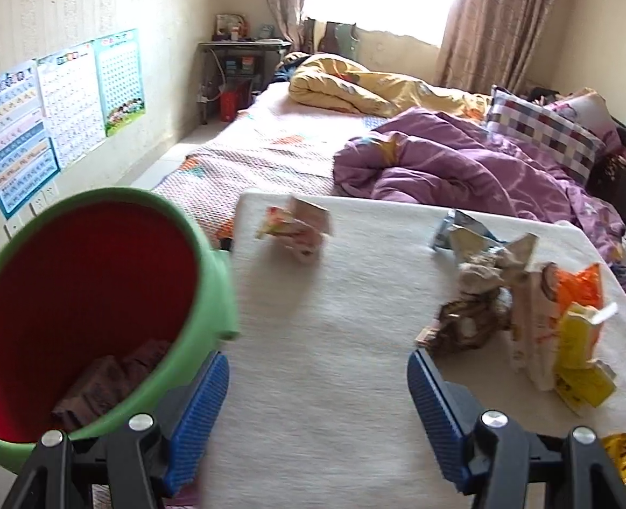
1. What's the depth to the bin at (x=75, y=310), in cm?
28.8 cm
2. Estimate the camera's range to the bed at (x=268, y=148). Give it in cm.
121.9 cm
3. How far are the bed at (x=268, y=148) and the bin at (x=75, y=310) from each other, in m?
1.043 m
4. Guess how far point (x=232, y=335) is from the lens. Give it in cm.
20.0 cm
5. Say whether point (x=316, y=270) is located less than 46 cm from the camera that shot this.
yes
